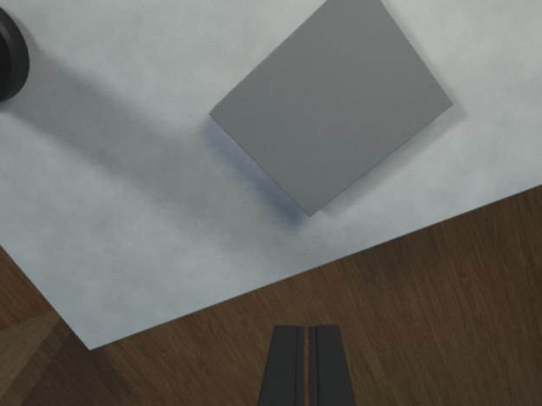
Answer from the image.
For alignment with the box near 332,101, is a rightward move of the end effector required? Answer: Yes.
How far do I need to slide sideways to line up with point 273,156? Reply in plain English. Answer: Lining my fingers up with point 273,156 takes a sideways move of 2.9 centimeters left.
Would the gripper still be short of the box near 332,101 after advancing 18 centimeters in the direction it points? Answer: Yes.
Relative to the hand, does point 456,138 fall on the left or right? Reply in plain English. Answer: Relative to my fingers, point 456,138 is on my right.
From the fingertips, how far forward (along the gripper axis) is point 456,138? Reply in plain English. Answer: Measured along the approach axis, the fingertips are short of point 456,138 by 30.8 centimeters.
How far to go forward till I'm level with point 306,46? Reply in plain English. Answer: The approach depth from the fingertips to point 306,46 is about 26.9 centimeters.
